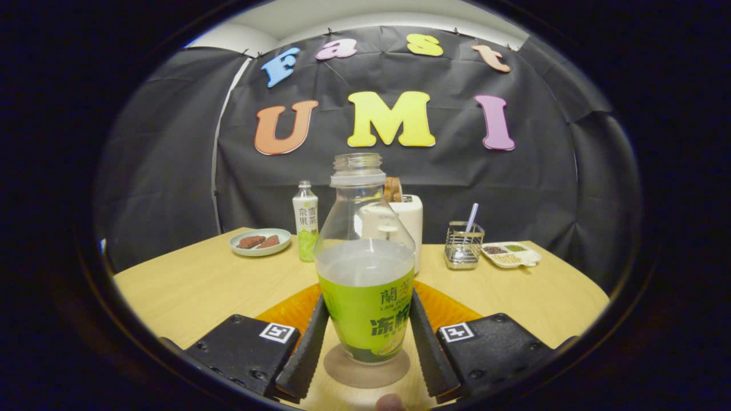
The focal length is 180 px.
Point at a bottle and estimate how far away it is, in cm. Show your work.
Position in the image: (364, 246)
Opposite edges: (314, 258), (414, 258)
Size in the image = 414 - 314 = 100 px
Real size ≈ 5.8 cm
Depth = focal length * real size / size in the image = 180 * 5.8 / 100 = 10.4 cm
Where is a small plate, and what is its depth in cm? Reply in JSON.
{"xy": [254, 252], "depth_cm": 41.3}
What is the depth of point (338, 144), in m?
0.65
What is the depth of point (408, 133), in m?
0.61
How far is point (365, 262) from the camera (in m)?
0.09
